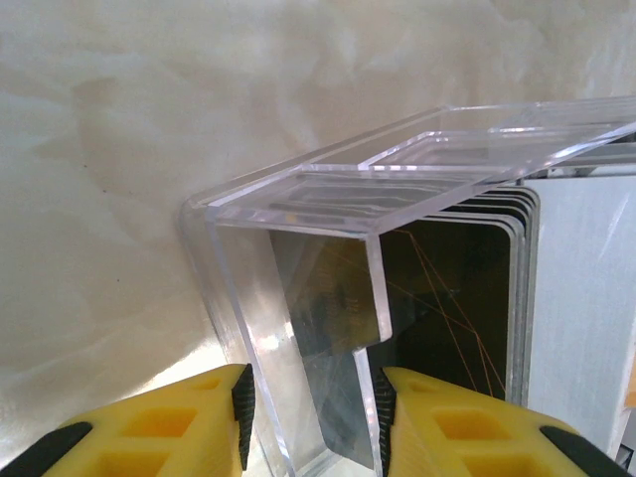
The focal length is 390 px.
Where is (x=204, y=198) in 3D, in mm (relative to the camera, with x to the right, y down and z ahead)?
(-25, -10, 93)

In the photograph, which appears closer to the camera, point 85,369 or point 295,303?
point 85,369

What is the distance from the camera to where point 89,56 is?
0.07 meters

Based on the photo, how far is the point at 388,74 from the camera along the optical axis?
0.12m

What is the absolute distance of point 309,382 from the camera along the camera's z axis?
120mm

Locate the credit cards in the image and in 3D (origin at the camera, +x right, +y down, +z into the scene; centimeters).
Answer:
[452, 299], at (2.8, 1.2, 7.8)

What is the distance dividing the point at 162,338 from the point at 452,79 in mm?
121

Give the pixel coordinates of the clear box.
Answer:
(397, 169)

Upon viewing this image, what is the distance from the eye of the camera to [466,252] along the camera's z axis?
72mm

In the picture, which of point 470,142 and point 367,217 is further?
point 470,142

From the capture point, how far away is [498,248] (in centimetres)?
6.9

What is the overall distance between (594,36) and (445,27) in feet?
0.35

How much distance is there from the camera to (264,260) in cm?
10.6

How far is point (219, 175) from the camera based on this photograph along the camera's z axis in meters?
0.09

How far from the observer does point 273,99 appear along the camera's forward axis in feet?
0.32

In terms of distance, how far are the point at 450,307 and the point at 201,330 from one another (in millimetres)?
62

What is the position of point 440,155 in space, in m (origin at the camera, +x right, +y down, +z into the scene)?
(0.032, -0.022, 0.098)

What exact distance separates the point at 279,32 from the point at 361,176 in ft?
0.13

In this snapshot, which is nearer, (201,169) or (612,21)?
(201,169)
